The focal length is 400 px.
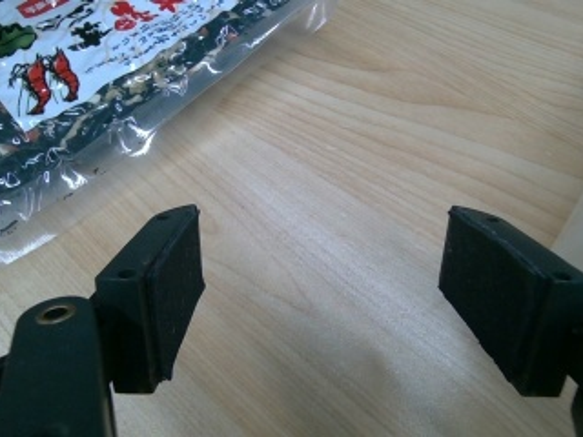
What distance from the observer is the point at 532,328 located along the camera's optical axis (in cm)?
7.1

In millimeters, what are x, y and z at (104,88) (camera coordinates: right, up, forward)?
(-83, 58, 175)

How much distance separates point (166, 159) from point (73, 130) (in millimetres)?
39

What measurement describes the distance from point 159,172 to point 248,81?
6.9 cm

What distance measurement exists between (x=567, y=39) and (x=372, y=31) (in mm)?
109

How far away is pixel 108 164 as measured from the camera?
0.170 m

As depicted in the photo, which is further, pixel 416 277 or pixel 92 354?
pixel 416 277

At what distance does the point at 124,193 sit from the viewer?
165 mm

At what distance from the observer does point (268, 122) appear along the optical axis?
0.186m

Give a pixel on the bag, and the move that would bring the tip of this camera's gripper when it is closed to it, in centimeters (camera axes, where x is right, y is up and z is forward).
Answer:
(84, 82), offset (-10.1, 6.8, 6.4)

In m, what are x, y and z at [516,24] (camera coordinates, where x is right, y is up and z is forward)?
(0.130, 0.113, 0.229)

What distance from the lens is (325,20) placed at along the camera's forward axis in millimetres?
231

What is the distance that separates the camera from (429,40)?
0.220 meters

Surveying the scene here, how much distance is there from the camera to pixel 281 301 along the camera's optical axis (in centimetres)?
14.1

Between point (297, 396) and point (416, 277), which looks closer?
point (297, 396)

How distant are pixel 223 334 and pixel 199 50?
13.2 centimetres

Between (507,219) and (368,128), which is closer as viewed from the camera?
(507,219)

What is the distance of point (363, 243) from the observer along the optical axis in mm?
153
